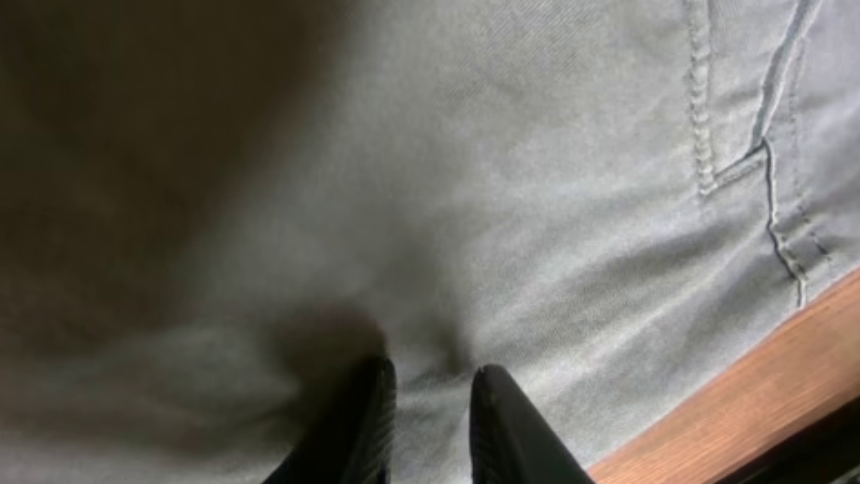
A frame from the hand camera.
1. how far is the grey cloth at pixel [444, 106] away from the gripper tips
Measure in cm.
4.9 cm
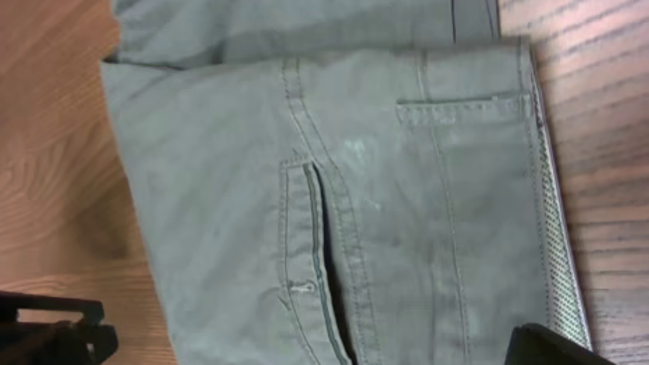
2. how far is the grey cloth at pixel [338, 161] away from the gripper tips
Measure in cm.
15.0 cm
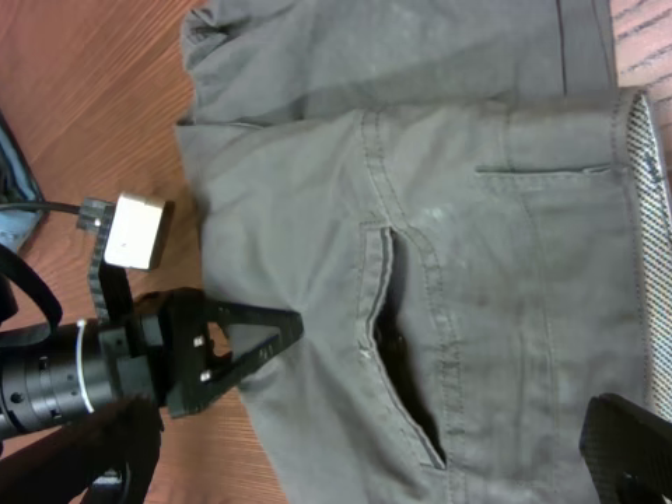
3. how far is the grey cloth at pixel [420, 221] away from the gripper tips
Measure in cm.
14.2 cm
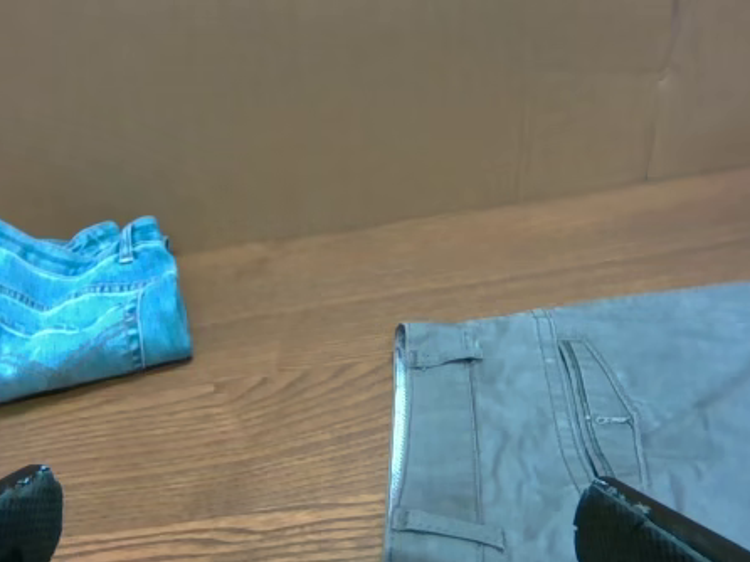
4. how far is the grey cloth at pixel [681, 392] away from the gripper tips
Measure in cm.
29.8 cm
